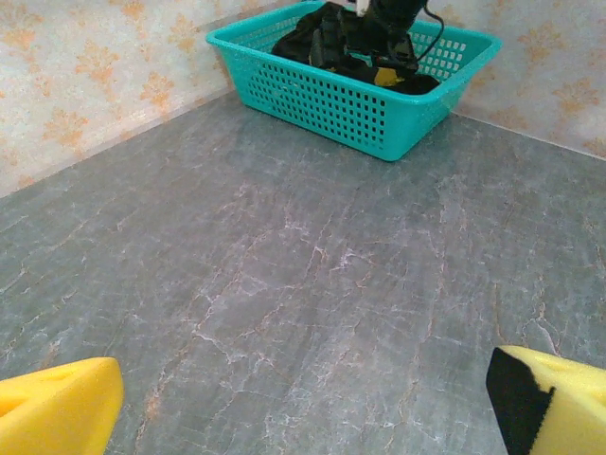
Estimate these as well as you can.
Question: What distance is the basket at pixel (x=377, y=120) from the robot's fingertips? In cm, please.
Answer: 38.1

